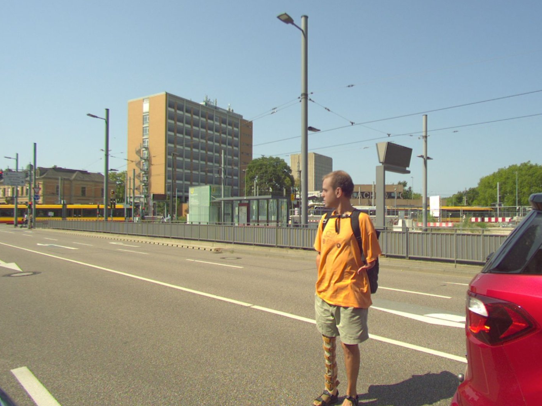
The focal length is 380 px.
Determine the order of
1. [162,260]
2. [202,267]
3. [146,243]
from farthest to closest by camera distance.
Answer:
1. [146,243]
2. [162,260]
3. [202,267]

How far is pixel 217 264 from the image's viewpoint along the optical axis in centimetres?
1238

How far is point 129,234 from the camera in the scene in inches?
1001

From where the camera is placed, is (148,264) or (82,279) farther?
(148,264)

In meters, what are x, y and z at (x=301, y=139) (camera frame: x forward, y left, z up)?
(14.51, -1.17, 2.35)

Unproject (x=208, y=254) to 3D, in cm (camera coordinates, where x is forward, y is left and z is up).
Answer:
(1632, 255, -209)

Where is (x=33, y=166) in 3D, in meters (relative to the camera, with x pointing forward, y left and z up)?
(43.97, 25.63, 3.89)

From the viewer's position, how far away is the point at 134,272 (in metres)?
10.0

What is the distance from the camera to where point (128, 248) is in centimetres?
1953

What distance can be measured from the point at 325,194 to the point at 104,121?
30056mm

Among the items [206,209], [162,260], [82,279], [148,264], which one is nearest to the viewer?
[82,279]

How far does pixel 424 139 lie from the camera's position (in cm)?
2156

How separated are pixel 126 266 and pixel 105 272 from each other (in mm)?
1466

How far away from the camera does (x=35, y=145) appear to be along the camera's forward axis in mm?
44160

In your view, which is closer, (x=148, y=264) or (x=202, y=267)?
(x=202, y=267)

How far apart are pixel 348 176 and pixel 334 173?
0.36 ft

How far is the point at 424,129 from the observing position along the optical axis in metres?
21.6

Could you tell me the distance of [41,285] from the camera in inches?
335

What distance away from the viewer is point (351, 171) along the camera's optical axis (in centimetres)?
261

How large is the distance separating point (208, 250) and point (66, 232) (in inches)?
879

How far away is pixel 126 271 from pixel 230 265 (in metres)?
3.00

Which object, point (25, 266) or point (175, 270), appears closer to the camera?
point (175, 270)

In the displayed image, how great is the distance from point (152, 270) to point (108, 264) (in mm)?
2308
